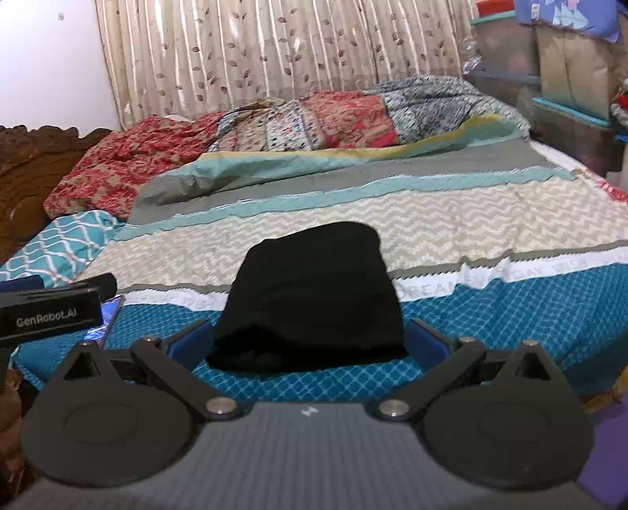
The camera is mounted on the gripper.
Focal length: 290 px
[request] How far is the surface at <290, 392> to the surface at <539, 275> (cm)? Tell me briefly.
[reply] approx 33.1 centimeters
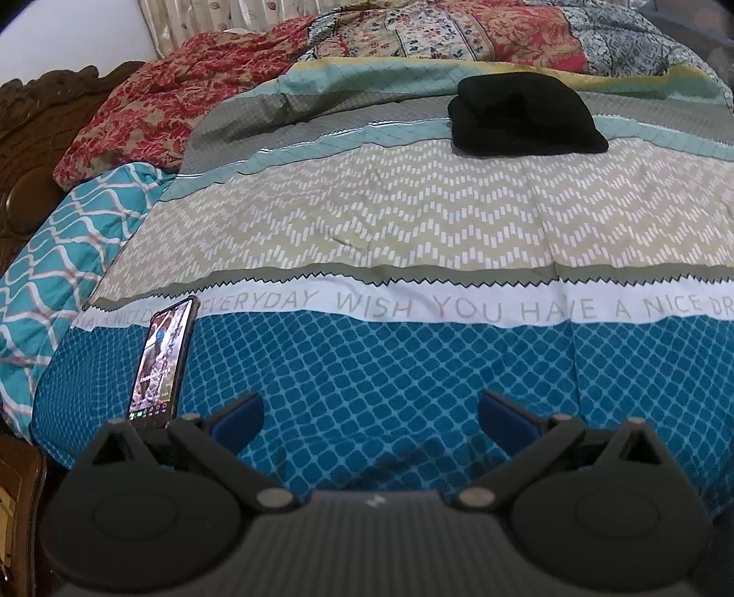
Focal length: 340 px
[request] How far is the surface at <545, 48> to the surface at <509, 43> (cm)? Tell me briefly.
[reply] approx 8.1 centimeters
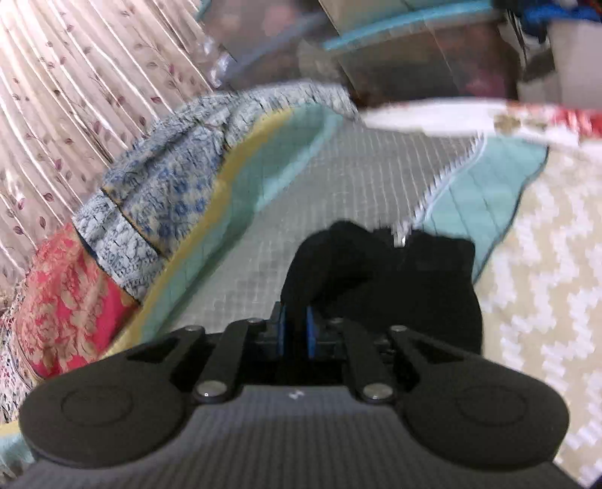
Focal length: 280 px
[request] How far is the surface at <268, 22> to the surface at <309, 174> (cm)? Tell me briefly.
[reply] approx 47.2 centimeters
